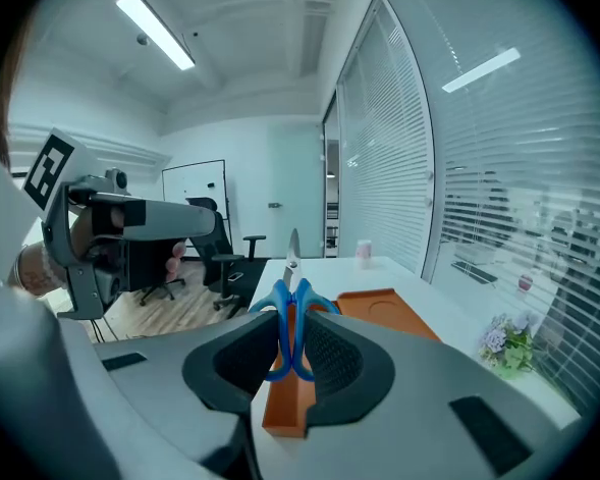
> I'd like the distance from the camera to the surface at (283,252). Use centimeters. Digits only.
255.7
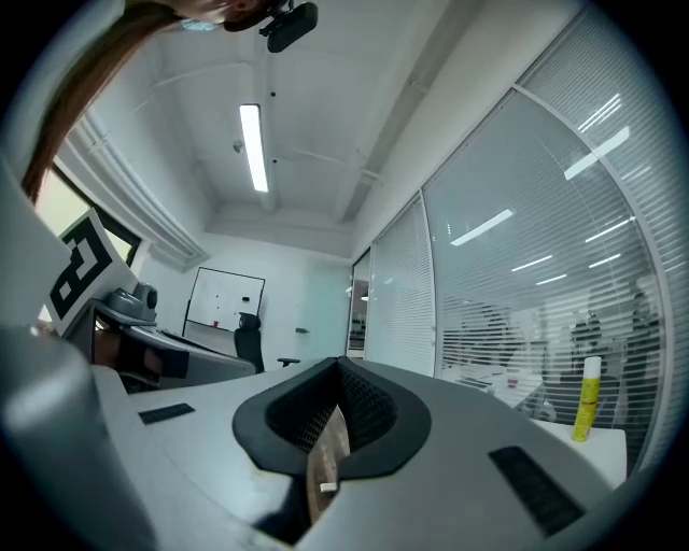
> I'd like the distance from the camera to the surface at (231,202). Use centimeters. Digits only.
288.0
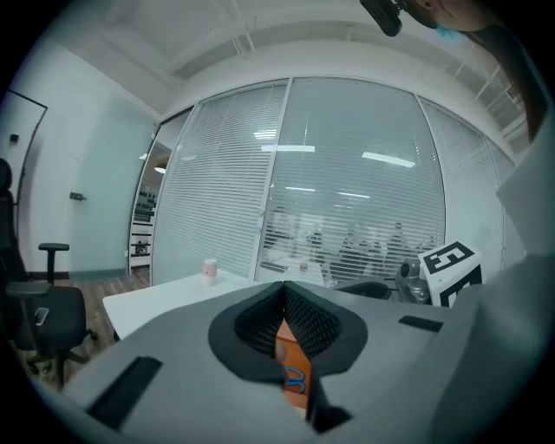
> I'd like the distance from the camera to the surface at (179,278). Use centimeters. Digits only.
82.8
